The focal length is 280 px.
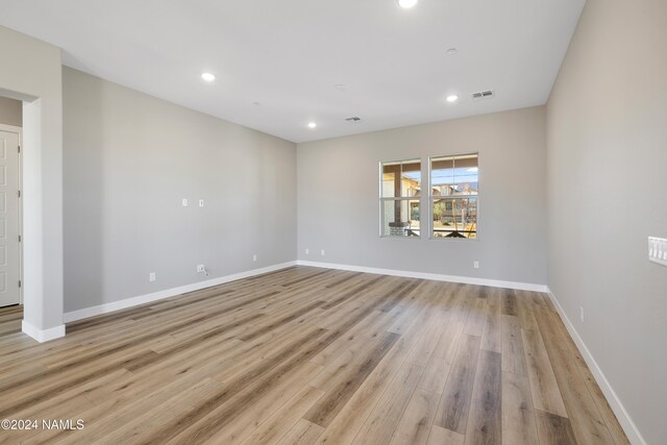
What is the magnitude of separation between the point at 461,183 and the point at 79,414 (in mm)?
5555

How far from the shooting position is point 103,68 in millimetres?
3324

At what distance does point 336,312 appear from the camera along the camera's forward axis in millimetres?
3629

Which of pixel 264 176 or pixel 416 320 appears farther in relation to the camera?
pixel 264 176

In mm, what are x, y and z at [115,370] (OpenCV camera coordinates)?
(-1745, 1183, 2268)

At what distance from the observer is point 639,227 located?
149cm

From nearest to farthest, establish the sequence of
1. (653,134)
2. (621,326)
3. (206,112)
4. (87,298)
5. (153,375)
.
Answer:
(653,134) → (621,326) → (153,375) → (87,298) → (206,112)

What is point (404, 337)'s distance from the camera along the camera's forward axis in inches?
114

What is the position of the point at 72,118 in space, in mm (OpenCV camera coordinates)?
(-3072, -1227, 3340)

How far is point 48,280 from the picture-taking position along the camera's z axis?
9.23 ft

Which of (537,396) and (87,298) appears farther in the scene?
(87,298)

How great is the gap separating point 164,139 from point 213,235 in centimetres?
169

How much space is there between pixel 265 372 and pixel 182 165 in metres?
3.58

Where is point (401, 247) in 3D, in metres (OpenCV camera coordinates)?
(1.37, 0.50, 5.69)

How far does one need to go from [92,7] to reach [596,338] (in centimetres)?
482

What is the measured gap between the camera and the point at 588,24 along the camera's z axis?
227 cm

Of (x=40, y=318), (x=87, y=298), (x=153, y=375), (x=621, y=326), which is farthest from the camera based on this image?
(x=87, y=298)

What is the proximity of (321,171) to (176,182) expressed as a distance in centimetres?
316

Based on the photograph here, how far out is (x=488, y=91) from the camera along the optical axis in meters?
3.95

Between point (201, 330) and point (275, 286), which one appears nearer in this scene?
point (201, 330)

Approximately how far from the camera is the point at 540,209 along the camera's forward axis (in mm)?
4516

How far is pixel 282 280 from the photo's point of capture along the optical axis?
5.31 meters

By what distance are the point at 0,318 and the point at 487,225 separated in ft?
22.7
